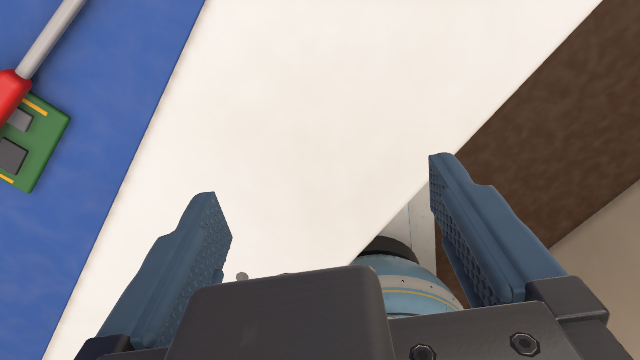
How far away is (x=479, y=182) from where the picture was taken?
136.7cm

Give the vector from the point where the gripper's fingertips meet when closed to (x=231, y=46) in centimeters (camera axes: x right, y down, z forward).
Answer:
(-10.6, -16.5, 24.7)

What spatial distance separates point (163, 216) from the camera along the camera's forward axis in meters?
0.526

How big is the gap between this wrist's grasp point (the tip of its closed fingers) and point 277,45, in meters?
0.302

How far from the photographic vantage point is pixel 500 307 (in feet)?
0.222

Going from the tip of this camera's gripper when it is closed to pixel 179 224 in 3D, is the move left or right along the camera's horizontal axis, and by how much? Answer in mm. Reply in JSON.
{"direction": "left", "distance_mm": 57}

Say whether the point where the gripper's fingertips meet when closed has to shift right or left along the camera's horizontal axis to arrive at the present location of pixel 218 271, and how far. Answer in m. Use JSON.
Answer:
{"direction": "left", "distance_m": 0.044}

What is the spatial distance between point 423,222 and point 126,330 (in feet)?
4.199

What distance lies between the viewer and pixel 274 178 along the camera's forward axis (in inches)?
19.43

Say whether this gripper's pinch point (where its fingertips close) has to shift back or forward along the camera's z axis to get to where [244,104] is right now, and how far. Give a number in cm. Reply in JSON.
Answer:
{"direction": "forward", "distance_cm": 28.2}

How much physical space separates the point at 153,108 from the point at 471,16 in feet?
1.296

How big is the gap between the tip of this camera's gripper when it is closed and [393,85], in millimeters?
311

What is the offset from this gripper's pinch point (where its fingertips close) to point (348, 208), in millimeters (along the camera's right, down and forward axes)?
(41, 34, 362)

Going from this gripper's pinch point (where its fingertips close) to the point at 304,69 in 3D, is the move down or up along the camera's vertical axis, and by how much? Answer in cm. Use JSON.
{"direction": "up", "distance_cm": 14.3}

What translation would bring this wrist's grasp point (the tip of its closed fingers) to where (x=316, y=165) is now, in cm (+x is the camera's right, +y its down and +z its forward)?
(-0.7, -2.9, 32.5)

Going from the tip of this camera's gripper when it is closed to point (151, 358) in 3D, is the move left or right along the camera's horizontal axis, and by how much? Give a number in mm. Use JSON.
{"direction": "left", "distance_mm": 37}

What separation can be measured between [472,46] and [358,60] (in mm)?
134

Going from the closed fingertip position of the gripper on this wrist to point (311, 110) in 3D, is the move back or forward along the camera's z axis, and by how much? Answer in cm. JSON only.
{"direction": "forward", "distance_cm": 28.6}

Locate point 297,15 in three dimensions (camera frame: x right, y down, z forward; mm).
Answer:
(-25, -186, 389)

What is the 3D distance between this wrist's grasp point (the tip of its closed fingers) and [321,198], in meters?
0.353
